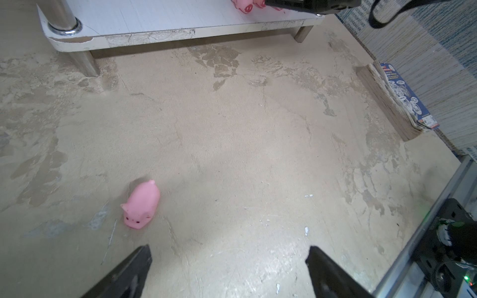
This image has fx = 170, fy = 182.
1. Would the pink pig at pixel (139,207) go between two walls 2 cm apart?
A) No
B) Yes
A)
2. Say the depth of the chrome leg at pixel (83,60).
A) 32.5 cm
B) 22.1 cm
B)
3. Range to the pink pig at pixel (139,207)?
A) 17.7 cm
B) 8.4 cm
A)
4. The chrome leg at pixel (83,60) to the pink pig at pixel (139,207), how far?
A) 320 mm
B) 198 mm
B)
